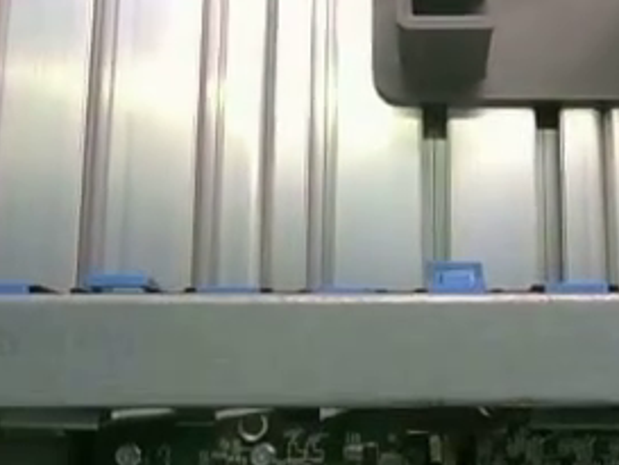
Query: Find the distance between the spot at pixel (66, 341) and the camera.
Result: 5.5 in
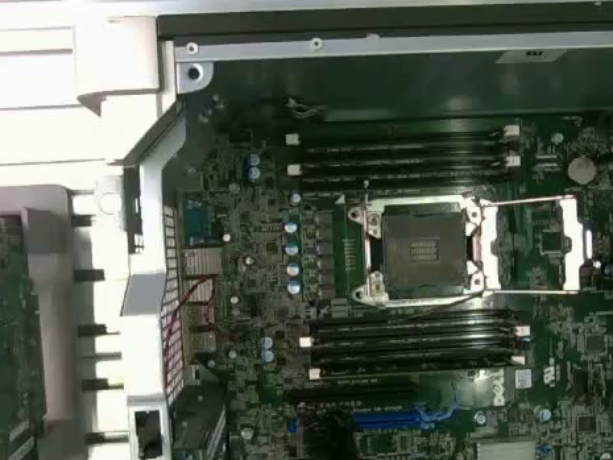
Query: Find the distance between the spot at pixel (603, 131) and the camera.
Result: 14.6 in
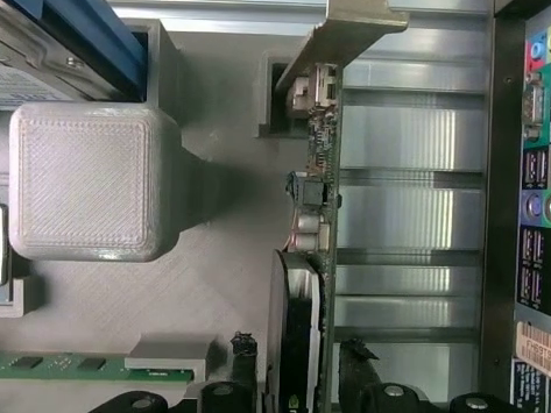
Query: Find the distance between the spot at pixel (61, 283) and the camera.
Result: 8.7 in
